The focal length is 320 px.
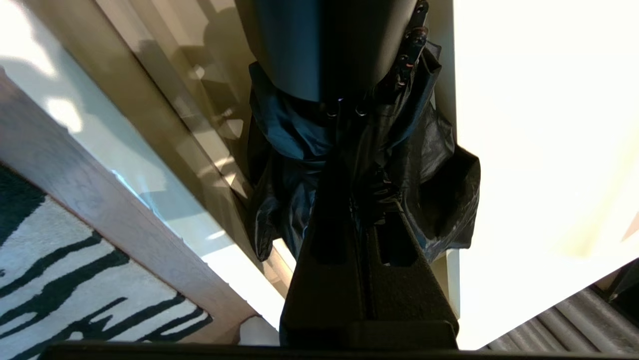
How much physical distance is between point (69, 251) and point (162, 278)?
18.6 cm

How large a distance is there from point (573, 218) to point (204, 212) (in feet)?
1.045

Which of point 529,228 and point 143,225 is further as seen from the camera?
point 143,225

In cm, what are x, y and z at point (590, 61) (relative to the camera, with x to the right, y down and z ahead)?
(15.0, -6.6, 17.7)

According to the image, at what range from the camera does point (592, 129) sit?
21.9 centimetres

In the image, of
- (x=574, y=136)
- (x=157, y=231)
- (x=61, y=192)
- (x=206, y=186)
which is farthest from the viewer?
(x=157, y=231)

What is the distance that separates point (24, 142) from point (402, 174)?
585 millimetres

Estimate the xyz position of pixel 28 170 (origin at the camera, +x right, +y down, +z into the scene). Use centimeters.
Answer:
(-45.3, -1.6, 49.1)

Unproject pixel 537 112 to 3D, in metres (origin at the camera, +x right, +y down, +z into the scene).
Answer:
(0.126, -0.040, 0.185)

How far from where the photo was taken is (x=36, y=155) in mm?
485

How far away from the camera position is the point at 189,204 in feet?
0.445

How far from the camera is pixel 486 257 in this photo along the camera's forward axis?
0.265 metres

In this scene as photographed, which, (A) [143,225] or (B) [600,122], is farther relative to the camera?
(A) [143,225]

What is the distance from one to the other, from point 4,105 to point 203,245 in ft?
1.614

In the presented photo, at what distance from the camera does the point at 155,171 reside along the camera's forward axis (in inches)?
4.74

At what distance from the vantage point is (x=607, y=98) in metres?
0.204

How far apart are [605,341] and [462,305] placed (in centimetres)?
49.4

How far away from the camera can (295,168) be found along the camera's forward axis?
0.440 ft

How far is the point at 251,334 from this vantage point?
890 mm

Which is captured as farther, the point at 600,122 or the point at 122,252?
the point at 122,252

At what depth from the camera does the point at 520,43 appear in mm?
151

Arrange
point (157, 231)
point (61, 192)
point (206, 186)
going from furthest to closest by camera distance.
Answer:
point (157, 231), point (61, 192), point (206, 186)

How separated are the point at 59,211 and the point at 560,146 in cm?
69.4
